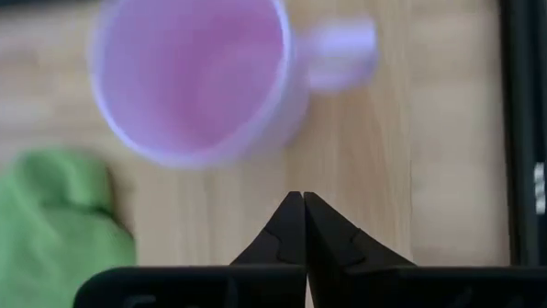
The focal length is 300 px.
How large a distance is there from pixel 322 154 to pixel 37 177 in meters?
0.243

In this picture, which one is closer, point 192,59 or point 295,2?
point 192,59

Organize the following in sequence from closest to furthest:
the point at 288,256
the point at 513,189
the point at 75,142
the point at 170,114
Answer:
the point at 288,256 → the point at 170,114 → the point at 513,189 → the point at 75,142

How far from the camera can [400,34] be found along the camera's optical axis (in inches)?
8.28

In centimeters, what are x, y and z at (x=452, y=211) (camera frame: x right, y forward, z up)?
(13.5, 21.8, -4.3)

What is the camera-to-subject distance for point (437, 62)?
0.728 feet

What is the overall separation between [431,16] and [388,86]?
70mm

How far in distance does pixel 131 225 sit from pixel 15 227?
0.093m

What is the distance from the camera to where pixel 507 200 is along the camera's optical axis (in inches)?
8.20

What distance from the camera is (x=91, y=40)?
0.295 metres

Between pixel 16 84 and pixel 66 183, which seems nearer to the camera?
pixel 66 183

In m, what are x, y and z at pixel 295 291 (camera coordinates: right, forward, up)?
(0.003, 0.036, -0.017)

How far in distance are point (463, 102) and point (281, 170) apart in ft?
0.476

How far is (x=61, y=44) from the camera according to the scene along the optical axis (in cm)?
30.3

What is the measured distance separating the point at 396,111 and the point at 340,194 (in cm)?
7.2

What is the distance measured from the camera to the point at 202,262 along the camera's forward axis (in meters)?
0.215

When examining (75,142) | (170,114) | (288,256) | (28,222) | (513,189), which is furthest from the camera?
(75,142)

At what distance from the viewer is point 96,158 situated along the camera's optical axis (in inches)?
11.47

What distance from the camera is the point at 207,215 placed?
21.4cm

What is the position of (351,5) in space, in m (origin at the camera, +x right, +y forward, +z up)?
(0.055, 0.206, 0.104)

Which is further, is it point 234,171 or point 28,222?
point 28,222

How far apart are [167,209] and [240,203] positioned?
56 millimetres

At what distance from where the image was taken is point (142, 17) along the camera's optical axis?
139 millimetres
